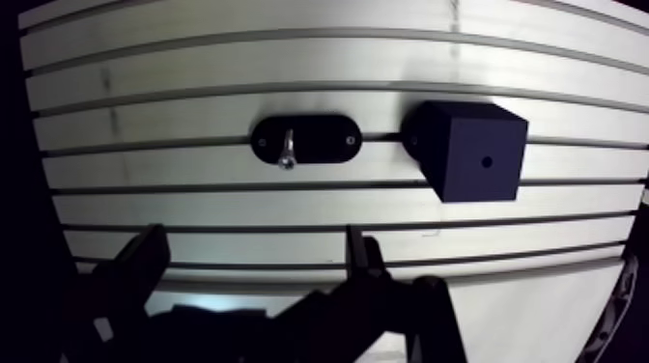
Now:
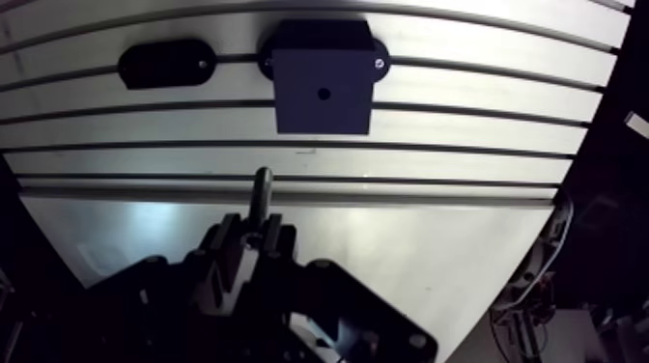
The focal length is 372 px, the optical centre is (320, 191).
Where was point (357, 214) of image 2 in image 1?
[468, 294]
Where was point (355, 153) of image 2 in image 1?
[472, 232]
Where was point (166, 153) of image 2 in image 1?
[283, 240]
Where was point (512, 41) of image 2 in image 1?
[592, 115]
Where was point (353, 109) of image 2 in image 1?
[510, 176]
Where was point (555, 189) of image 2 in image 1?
[623, 246]
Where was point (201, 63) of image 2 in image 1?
[348, 139]
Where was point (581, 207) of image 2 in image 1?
hidden
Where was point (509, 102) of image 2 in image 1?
[591, 170]
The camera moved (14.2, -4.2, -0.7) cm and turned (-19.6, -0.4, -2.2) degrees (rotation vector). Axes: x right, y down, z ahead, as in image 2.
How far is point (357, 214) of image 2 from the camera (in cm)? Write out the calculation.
Same point in image 1: (468, 294)
Lens distortion: too large to triangulate
Depth ≈ 45.1 cm
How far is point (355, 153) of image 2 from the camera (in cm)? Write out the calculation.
Same point in image 1: (472, 232)
Lens distortion: too large to triangulate
Depth ≈ 40.0 cm
